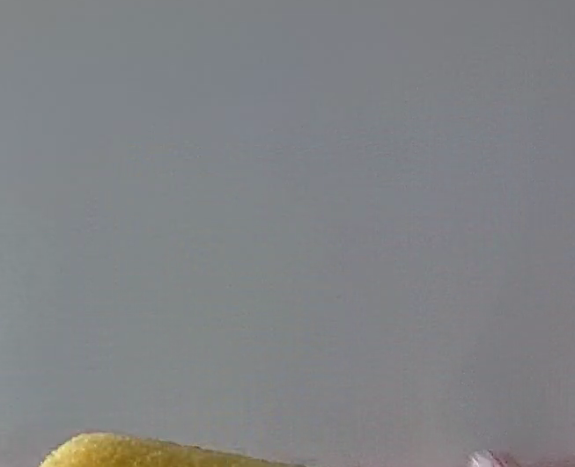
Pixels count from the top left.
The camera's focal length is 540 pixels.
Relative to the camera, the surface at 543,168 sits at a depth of 42.9cm.
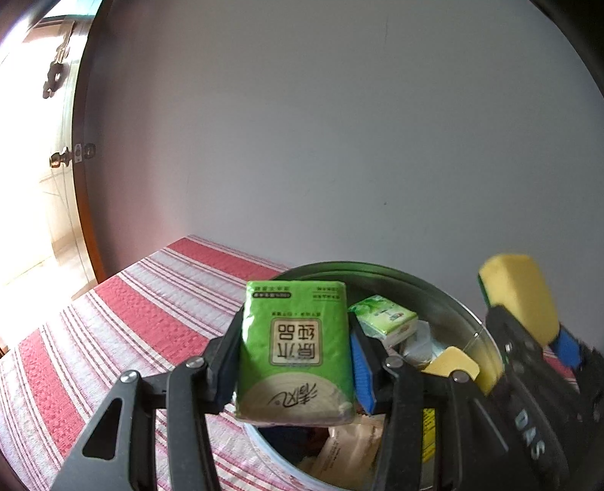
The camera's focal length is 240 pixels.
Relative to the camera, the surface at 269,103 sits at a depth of 30.7cm.
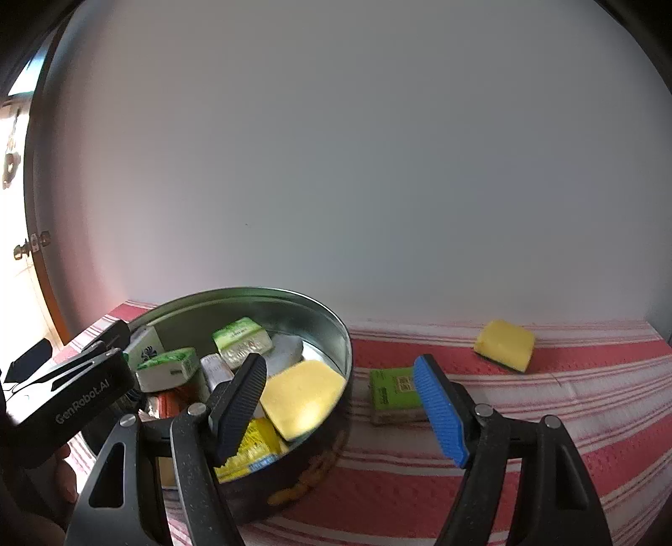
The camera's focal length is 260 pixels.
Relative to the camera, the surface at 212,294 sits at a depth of 31.0cm.
